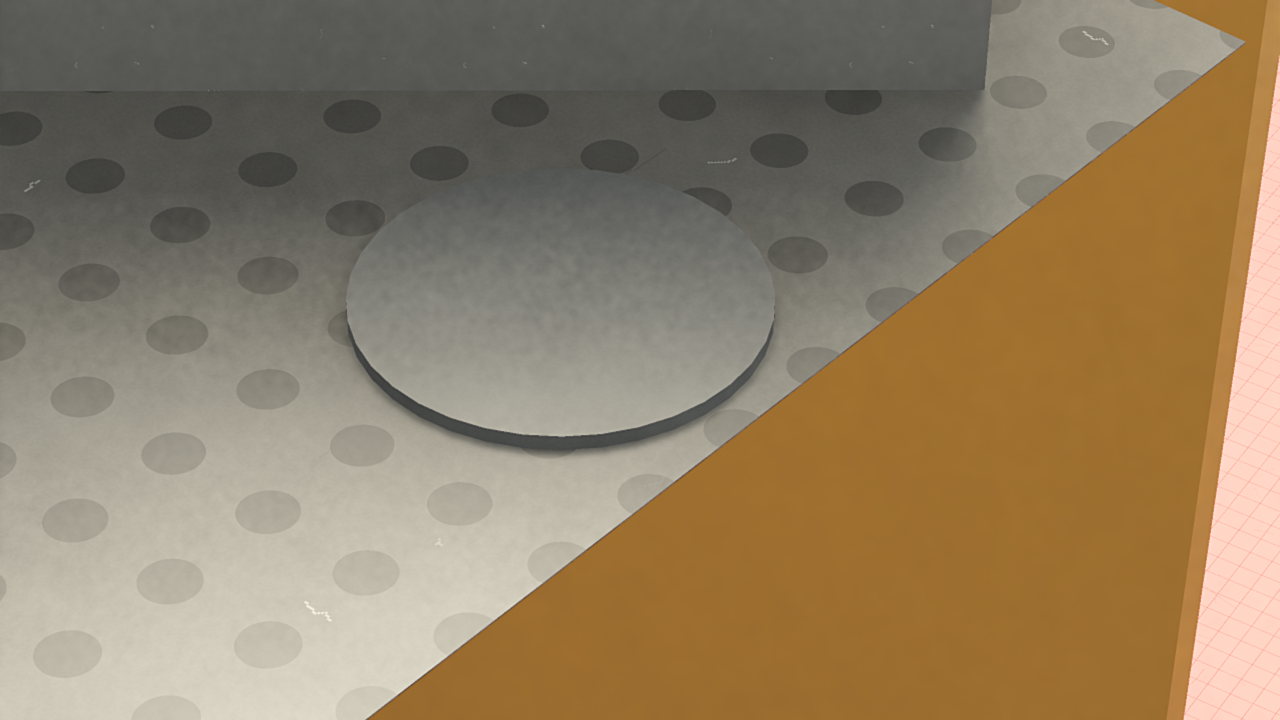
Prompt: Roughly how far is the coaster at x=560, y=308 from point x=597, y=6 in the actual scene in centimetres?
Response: 10 cm

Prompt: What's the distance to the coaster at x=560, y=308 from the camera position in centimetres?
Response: 88 cm

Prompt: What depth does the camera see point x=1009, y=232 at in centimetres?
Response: 149 cm

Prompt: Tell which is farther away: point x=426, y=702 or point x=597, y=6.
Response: point x=426, y=702

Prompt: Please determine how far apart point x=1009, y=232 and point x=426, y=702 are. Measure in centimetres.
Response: 52 cm

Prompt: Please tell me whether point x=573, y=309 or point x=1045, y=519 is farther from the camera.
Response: point x=1045, y=519

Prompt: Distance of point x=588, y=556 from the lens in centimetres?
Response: 174 cm

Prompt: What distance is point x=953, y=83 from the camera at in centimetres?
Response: 95 cm

